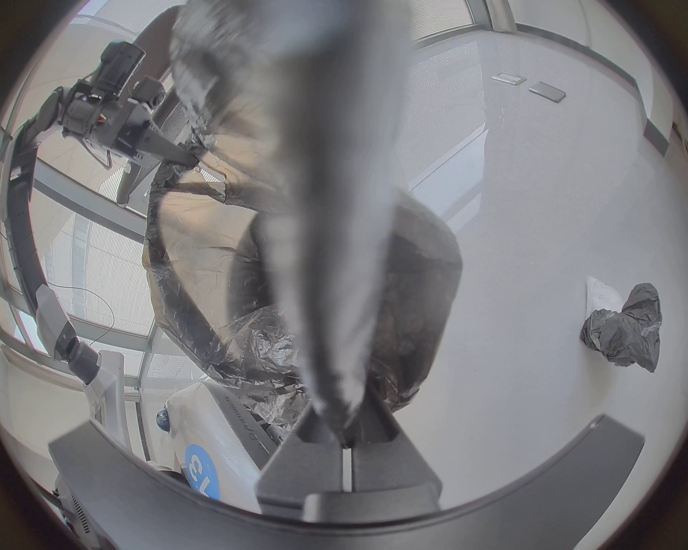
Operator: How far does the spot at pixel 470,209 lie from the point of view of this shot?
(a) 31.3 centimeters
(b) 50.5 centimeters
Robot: (a)
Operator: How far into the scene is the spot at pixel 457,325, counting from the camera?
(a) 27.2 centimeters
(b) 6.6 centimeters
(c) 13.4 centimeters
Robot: (a)
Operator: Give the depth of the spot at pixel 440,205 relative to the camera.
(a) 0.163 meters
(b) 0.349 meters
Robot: (b)
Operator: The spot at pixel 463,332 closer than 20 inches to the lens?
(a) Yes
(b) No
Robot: (a)
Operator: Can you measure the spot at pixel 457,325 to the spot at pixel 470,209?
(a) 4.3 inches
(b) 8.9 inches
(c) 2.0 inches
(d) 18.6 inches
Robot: (b)
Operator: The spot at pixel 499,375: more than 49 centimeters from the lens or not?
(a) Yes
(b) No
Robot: (b)
